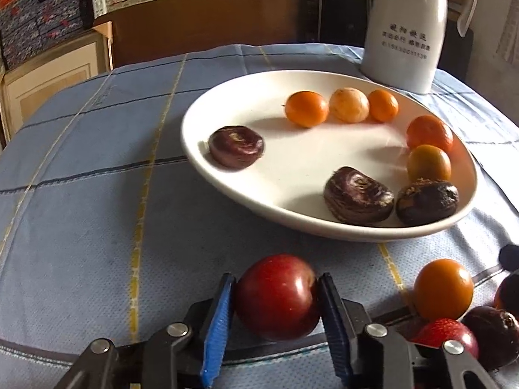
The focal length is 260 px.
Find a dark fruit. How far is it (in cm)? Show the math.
Position in the image: (356, 199)
Edges: (326, 183), (388, 217)
Span in pixels = √((388 - 326)² + (217 - 183)²) = 71 px
Real span ≈ 4.2 cm
Depth = focal length · real span / span in pixels = 260 · 4.2 / 71 = 15.4 cm
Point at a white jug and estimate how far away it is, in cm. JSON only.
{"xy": [407, 27], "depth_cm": 29.7}
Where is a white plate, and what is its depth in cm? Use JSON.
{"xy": [283, 186], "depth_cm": 18.8}
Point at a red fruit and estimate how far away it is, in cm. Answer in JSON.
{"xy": [273, 301], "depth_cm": 9.9}
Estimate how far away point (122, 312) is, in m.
0.126
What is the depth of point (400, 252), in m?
0.161
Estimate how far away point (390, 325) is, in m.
0.128
